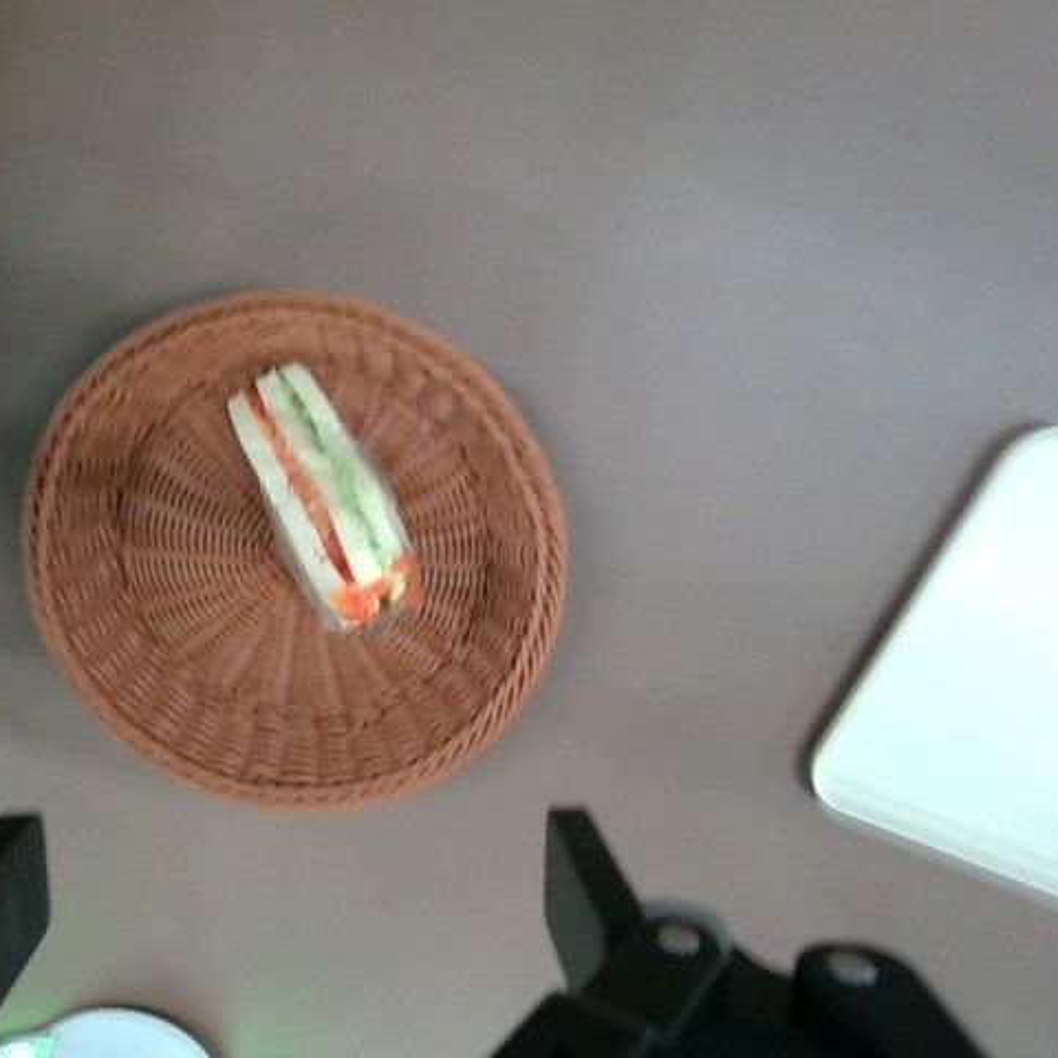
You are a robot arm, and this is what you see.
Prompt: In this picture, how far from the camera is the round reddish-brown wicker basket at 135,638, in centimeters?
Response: 51 cm

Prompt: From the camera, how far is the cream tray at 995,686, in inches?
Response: 20 in

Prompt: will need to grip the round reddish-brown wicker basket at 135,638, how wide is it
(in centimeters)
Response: 29 cm

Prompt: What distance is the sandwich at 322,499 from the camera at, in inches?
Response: 16 in

